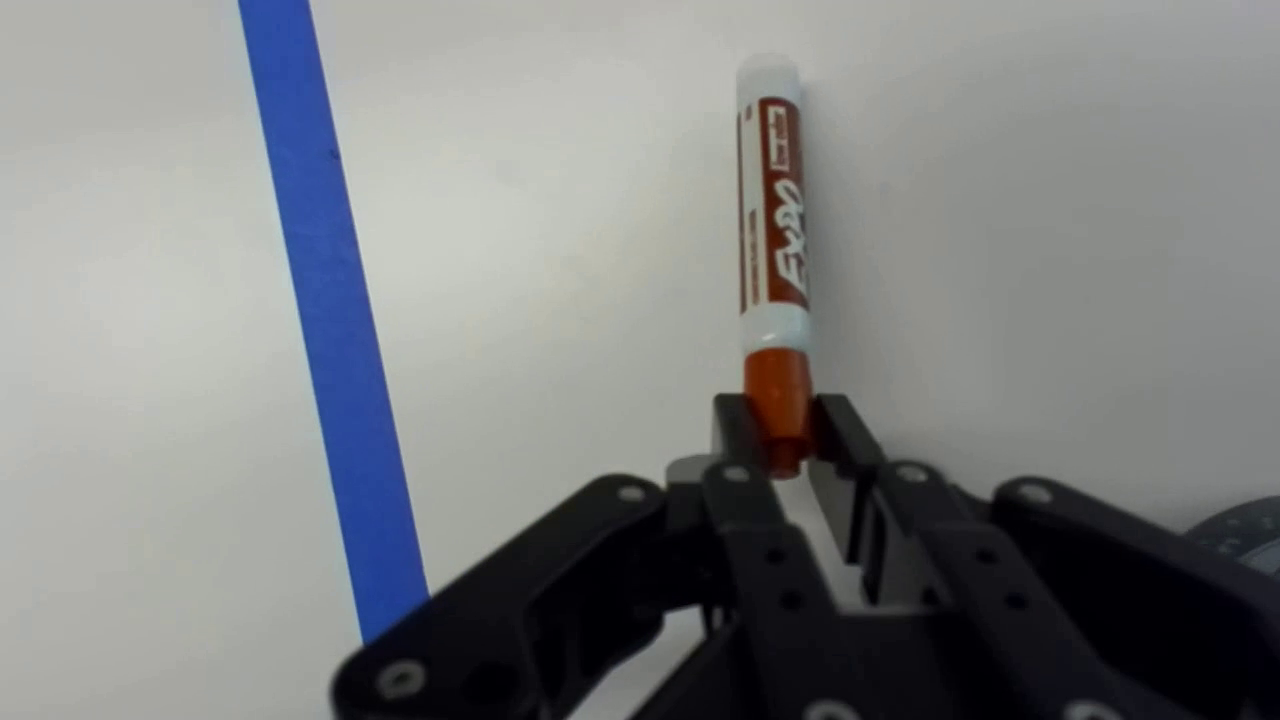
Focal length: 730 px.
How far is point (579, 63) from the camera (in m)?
0.227
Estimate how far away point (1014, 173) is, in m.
0.215
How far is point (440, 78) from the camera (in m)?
0.231
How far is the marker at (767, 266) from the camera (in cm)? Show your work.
Physical size: about 1.7 cm
Edges: (740, 268), (806, 265)
Size in the image = sqrt((806 - 740)^2 + (268 - 265)^2) = 66 px
Distance from the camera = focal length * physical size / size in the image = 730 * 1.7 / 66 = 18.8 cm
